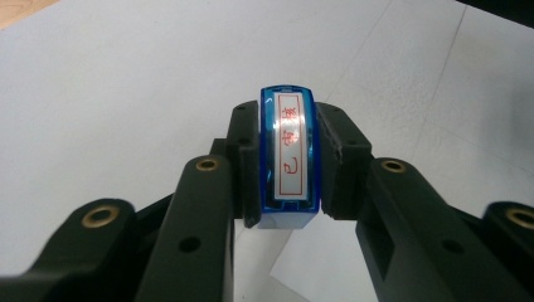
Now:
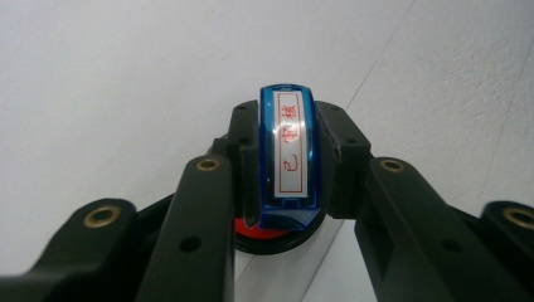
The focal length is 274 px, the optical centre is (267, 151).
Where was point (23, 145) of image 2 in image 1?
[77, 145]
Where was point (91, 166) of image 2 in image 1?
[129, 160]
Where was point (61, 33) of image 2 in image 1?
[101, 67]
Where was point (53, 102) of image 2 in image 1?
[98, 116]
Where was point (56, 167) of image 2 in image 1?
[103, 161]
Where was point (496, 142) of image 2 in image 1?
[415, 145]
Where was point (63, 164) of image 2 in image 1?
[108, 158]
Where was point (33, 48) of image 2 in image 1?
[81, 77]
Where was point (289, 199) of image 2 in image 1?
moved
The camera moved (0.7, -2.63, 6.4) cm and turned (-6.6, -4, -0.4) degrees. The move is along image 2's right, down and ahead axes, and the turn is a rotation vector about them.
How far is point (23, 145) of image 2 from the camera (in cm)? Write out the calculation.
Same point in image 1: (77, 145)
Lens distortion: small
Without the rotation = (77, 145) rotated by (6.6, 4, 0.4) degrees = (103, 113)
Disparity in x = 103 − 23 = 80 px
Pixels from centre = 103 − 267 = -164 px
Depth = (focal length × move right − pixels from centre × move ahead) / disparity = (274 × 0.7 − (-164) × 6.4) / 80 = (191.8 − (-1049.6)) / 80 = 1241.4 / 80 = 15.5 cm
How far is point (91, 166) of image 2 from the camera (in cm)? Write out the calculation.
Same point in image 1: (129, 160)
Lens distortion: small
Without the rotation = (129, 160) rotated by (6.6, 4, 0.4) degrees = (152, 128)
Disparity in x = 152 − 91 = 61 px
Pixels from centre = 152 − 267 = -115 px
Depth = (focal length × move right − pixels from centre × move ahead) / disparity = (274 × 0.7 − (-115) × 6.4) / 61 = (191.8 − (-736)) / 61 = 927.8 / 61 = 15.2 cm
